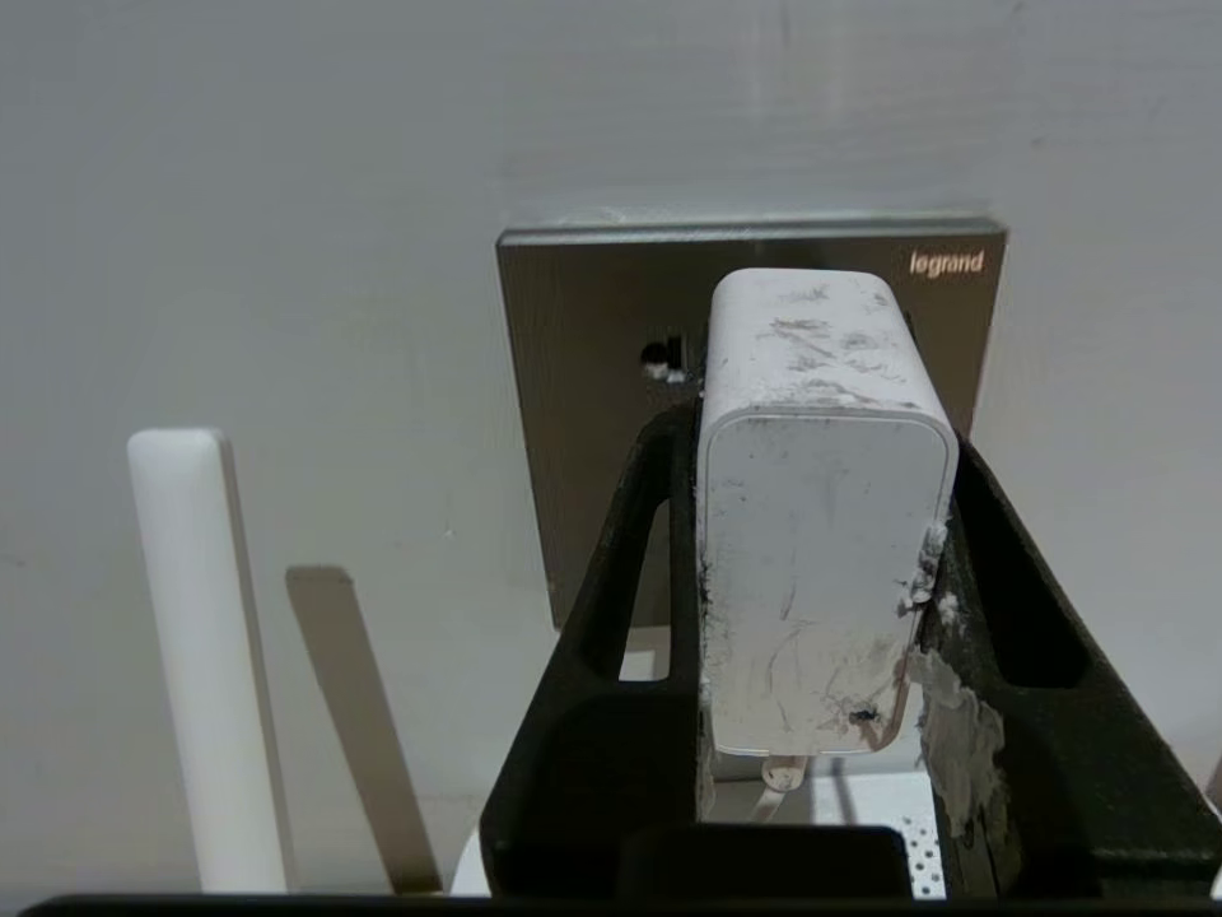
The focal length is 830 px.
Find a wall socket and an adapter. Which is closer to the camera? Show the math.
Wall socket: at (575, 383), depth: about 15.6 cm
Adapter: at (821, 510), depth: about 10.7 cm
Compare the depths: 10.7 < 15.6
Closer to the camera: adapter
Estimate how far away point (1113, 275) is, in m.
0.161
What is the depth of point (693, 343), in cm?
15.3
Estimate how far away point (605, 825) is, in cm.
7.1
